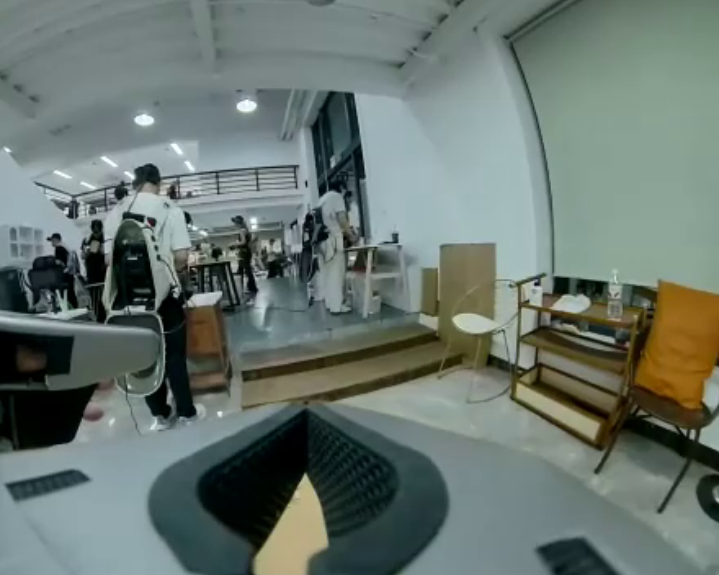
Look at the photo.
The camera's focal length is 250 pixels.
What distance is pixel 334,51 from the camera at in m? 1.77 m.
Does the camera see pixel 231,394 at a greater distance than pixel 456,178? Nope.
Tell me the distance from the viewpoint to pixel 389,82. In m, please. 2.16 m.
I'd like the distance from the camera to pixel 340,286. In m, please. 2.81 m.
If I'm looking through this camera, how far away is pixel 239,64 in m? 1.51 m.
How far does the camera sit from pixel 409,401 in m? 1.63 m.
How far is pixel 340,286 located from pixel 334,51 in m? 2.43 m.
